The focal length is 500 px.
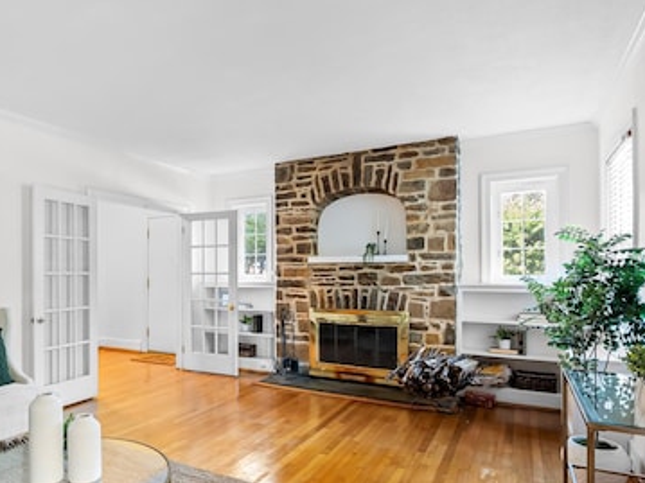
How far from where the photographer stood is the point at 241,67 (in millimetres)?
3344

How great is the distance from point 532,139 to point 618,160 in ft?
3.70

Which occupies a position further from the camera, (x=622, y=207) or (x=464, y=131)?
(x=464, y=131)

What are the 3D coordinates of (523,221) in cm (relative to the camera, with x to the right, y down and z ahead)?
(188, -17, 536)

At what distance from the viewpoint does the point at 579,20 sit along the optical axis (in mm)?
3152

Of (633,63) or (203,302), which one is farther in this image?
(203,302)

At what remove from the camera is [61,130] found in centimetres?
433

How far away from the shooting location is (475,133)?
5334 mm

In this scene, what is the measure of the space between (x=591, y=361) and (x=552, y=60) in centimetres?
193

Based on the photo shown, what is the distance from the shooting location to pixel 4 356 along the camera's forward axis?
316 cm

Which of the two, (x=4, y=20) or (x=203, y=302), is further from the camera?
(x=203, y=302)

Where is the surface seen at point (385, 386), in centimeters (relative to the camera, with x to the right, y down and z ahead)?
(62, 155, 540)

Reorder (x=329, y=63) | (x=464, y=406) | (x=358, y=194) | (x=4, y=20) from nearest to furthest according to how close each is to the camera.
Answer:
(x=4, y=20), (x=329, y=63), (x=464, y=406), (x=358, y=194)

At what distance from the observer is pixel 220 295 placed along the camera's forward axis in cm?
606

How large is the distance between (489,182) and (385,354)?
204 centimetres

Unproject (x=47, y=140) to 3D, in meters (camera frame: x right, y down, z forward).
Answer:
(-2.52, -0.93, 4.25)

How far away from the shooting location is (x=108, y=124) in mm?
4320

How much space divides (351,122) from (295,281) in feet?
7.00

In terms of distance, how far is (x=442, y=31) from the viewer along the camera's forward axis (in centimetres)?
309

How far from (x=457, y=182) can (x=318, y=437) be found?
294 centimetres

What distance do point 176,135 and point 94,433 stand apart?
3.47m

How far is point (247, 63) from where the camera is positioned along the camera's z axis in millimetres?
3295

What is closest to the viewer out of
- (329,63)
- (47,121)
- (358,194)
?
(329,63)
